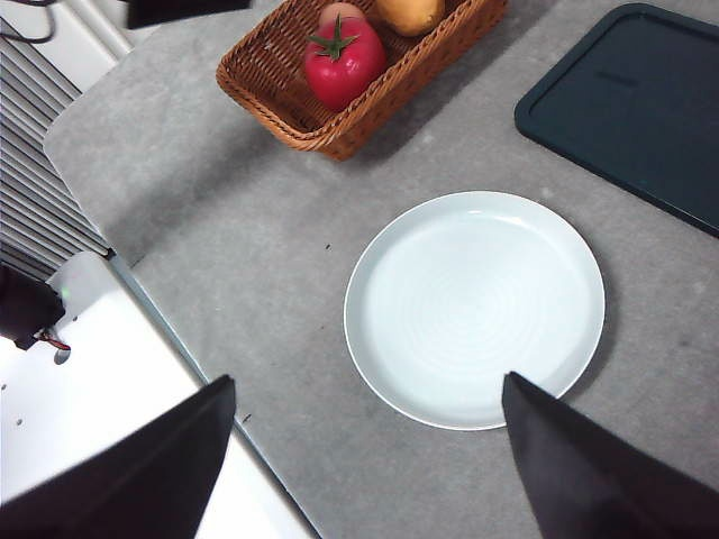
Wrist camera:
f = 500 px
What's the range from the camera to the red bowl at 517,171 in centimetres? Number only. not visible
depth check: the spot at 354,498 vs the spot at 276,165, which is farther spot at 276,165
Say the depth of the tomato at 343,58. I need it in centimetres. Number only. 46.7
